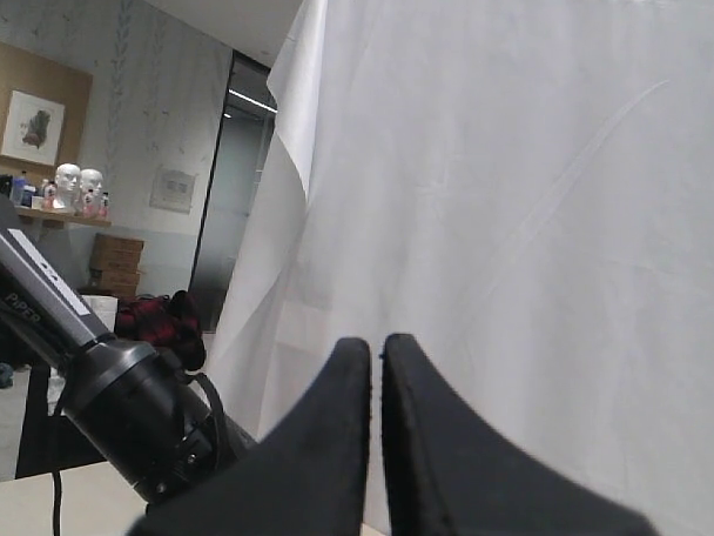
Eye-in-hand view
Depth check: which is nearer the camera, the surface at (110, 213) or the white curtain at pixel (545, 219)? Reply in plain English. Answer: Going with the white curtain at pixel (545, 219).
